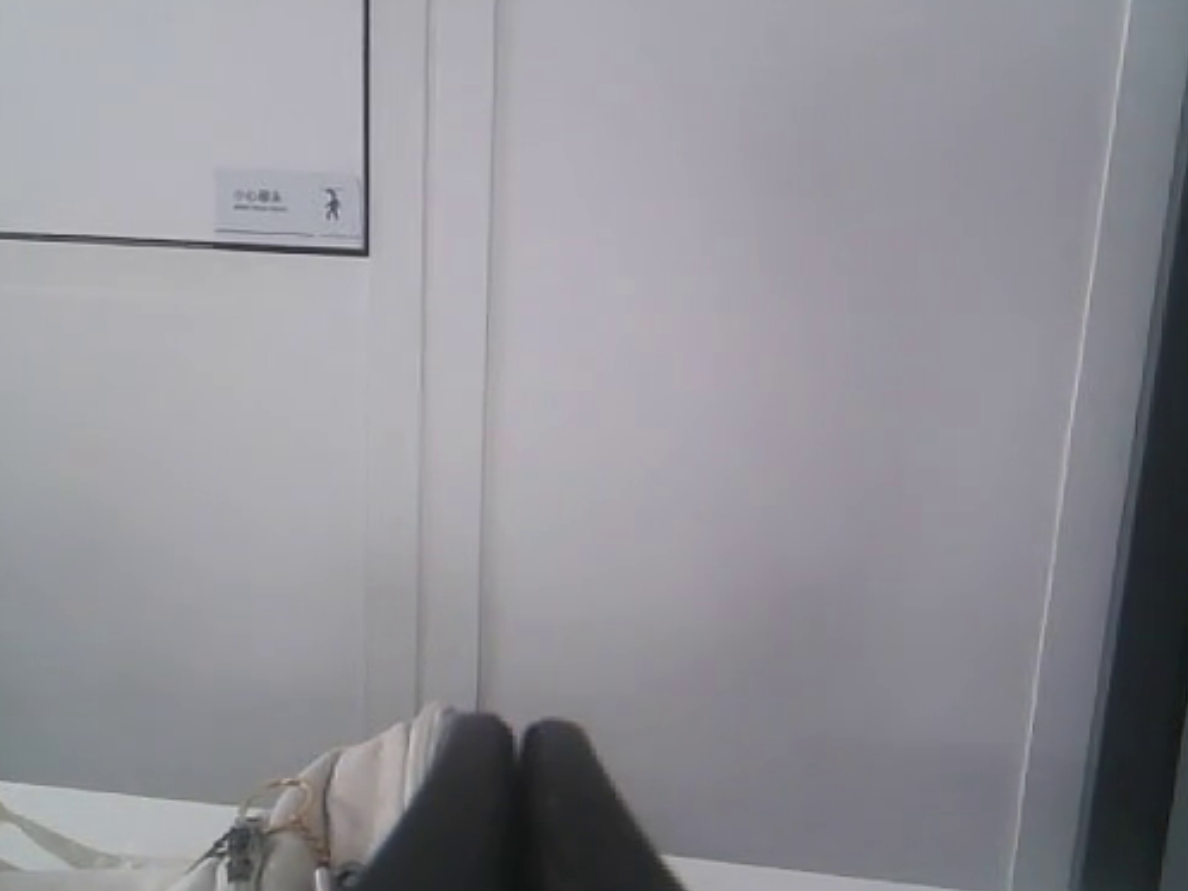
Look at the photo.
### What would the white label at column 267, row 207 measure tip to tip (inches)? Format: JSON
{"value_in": 6}

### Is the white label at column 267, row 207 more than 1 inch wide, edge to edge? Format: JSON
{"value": true}

